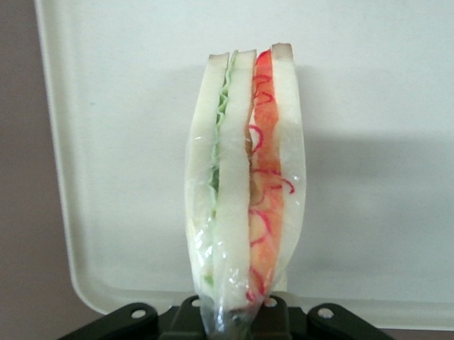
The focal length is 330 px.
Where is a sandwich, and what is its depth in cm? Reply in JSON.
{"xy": [246, 191], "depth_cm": 12.8}
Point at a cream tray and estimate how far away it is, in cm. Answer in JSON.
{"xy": [404, 131], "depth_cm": 23.7}
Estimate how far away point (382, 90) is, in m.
0.229
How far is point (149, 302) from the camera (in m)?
0.275
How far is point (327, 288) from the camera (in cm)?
27.2
